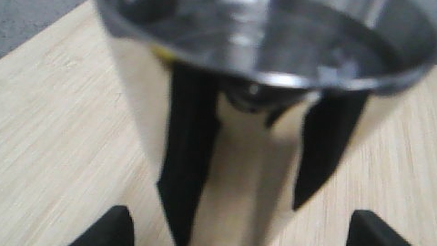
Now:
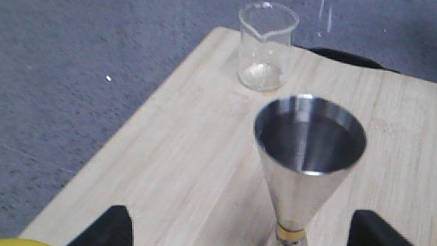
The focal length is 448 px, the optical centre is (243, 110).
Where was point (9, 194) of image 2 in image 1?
out of view
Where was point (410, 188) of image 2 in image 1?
[408, 190]
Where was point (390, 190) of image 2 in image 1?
[381, 195]
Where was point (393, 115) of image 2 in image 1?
hidden
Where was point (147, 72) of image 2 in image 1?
out of view
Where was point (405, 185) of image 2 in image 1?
[401, 186]
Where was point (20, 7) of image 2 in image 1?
out of view
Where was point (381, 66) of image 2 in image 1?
hidden
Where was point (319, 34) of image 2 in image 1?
hidden
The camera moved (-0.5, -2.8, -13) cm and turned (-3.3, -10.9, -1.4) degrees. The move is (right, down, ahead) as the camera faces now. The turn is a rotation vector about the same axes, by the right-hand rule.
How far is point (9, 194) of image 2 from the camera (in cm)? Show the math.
Same point in image 1: out of view, so can't triangulate
Estimated depth ≈ 31.8 cm
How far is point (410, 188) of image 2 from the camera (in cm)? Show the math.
Same point in image 1: (408, 190)
Lens distortion: small
With the camera's turn undone = (408, 190) rotated by (3.3, 10.9, 1.4) degrees = (509, 175)
Parallax in x = 509 − 410 = 99 px
Pixels from centre = 509 − 243 = 266 px
Depth = (focal length × move right − pixels from centre × move ahead) / parallax = (448 × (-0.5) − 266 × (-13)) / 99 = (-224 − (-3458)) / 99 = 3234 / 99 = 32.7 cm
